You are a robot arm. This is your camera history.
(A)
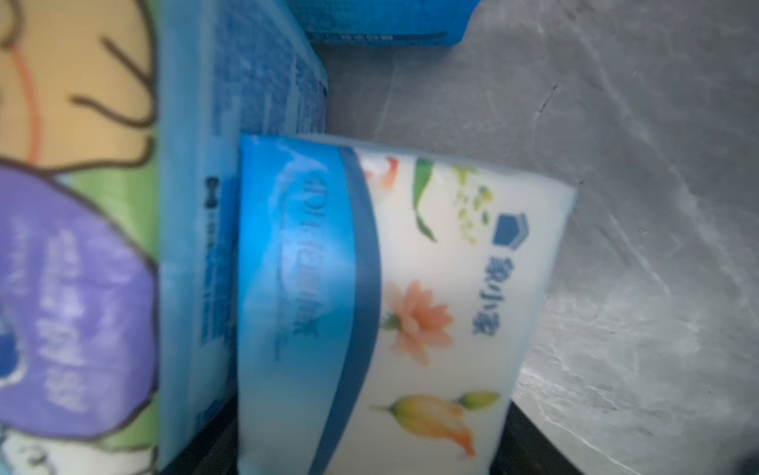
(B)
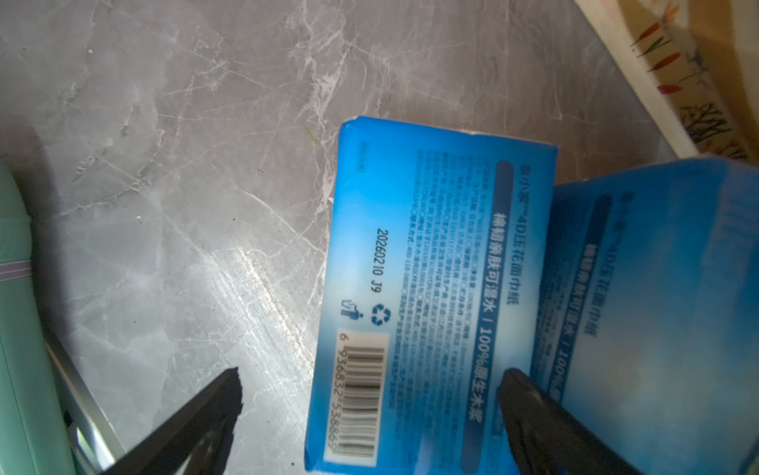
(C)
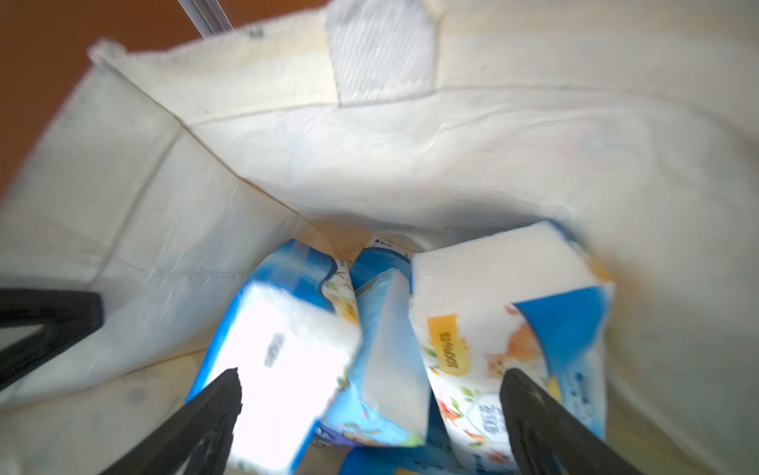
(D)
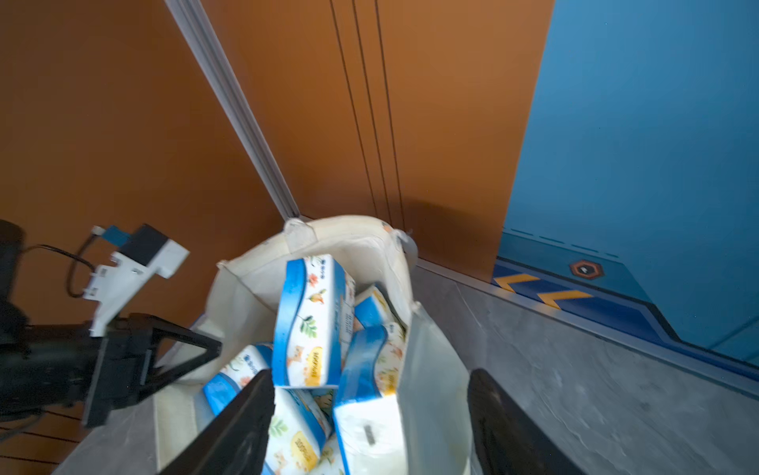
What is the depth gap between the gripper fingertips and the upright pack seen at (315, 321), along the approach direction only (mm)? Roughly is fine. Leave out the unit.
154
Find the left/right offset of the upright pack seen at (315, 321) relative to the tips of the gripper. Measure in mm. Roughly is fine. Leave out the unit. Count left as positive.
63
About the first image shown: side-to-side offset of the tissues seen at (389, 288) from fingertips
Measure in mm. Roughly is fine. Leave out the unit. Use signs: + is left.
-3
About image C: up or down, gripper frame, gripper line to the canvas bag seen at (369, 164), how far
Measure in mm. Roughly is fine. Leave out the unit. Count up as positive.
54
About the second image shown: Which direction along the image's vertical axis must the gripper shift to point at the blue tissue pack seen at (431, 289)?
up
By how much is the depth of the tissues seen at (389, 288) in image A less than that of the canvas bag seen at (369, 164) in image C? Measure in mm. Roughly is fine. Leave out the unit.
94
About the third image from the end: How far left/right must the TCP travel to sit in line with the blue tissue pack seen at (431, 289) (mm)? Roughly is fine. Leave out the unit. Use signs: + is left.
-21
